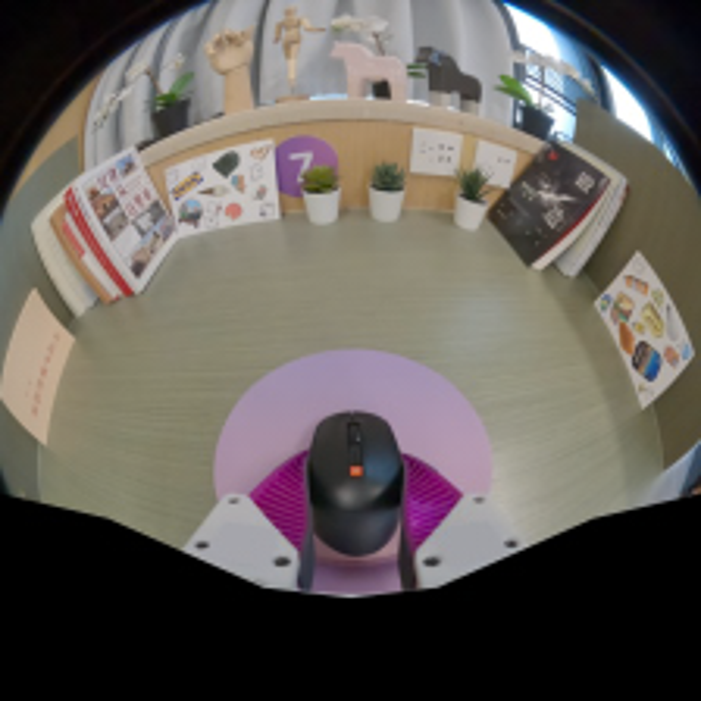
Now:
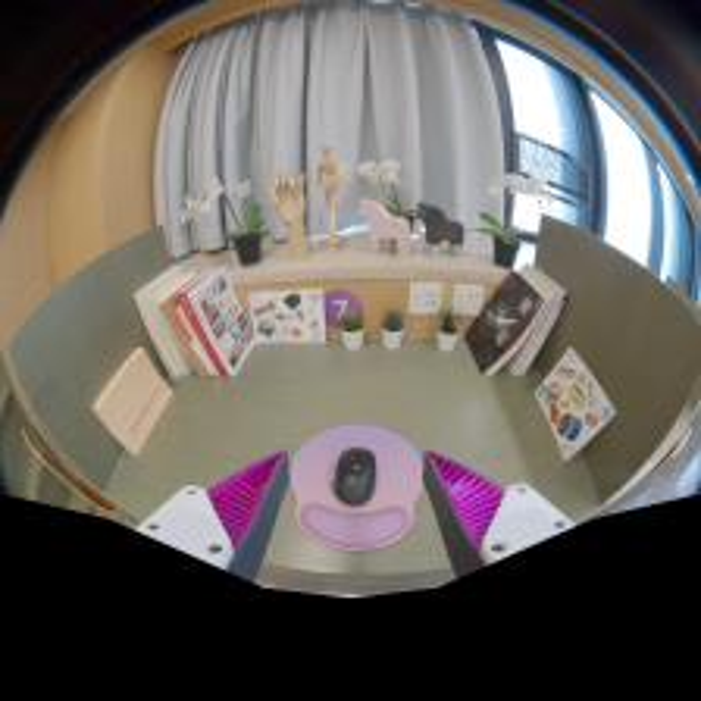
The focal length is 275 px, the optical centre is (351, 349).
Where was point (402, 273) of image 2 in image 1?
[400, 114]
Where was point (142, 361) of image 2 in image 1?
[35, 307]
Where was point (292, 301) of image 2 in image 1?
[227, 165]
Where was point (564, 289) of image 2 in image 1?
[625, 177]
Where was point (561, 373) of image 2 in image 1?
[630, 284]
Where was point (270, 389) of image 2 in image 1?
[187, 301]
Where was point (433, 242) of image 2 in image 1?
[440, 92]
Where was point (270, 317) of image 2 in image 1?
[195, 195]
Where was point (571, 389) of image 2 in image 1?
[645, 309]
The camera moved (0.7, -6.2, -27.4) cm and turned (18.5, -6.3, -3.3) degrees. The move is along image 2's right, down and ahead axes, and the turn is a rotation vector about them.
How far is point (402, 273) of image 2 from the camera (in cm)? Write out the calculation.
In image 1: (400, 114)
Lens distortion: too large to triangulate
Depth: about 66.7 cm
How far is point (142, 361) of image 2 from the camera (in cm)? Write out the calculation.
In image 1: (35, 307)
Lens distortion: too large to triangulate
Depth: about 52.1 cm
